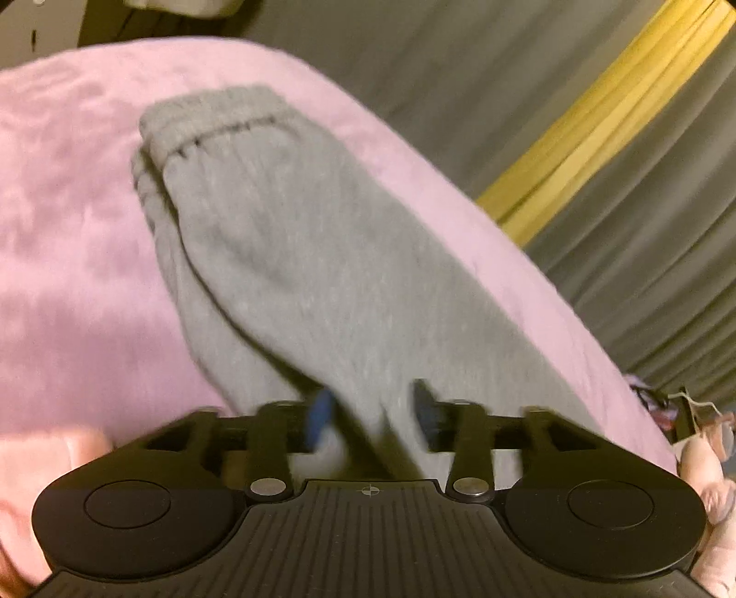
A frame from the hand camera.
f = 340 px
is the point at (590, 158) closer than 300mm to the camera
no
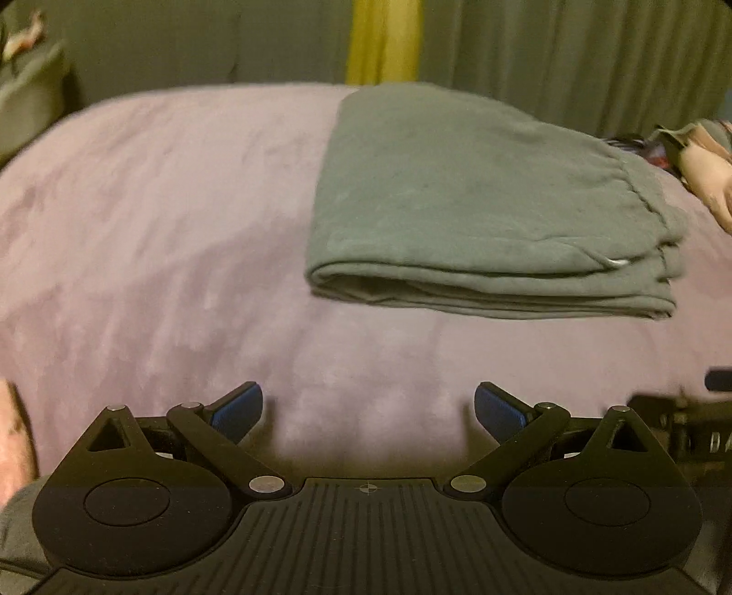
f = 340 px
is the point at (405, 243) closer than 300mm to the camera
yes
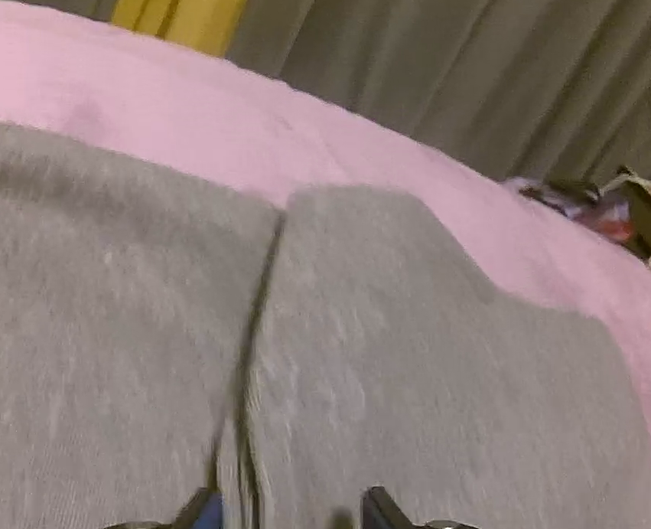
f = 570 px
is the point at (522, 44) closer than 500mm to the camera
no
